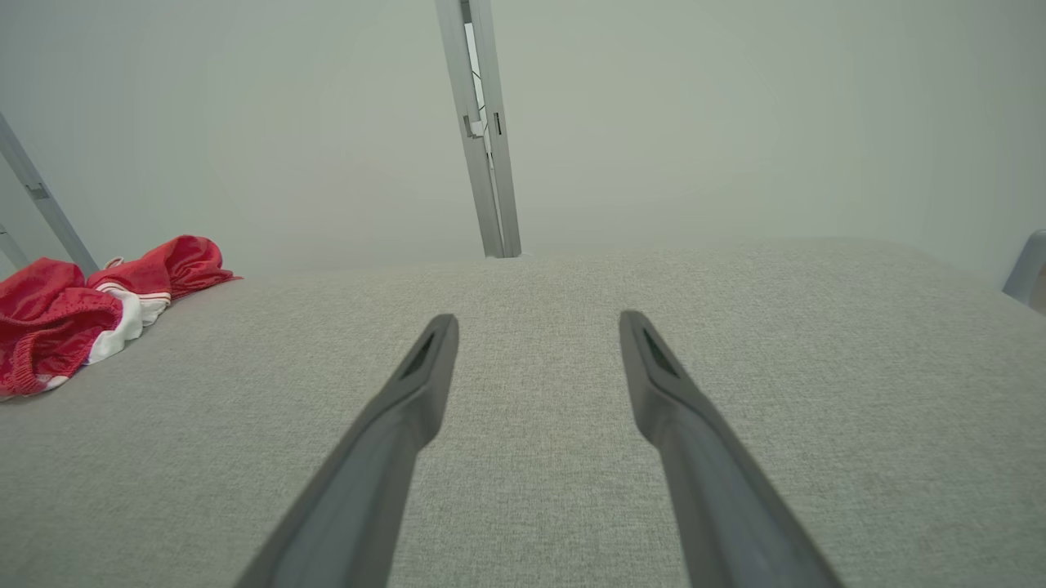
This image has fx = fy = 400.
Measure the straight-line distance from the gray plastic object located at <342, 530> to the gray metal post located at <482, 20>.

Just about 721 mm.

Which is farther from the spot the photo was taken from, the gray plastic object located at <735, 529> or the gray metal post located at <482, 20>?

The more distant is the gray metal post.

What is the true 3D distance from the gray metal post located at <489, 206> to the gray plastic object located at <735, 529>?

It comes to 739 mm.

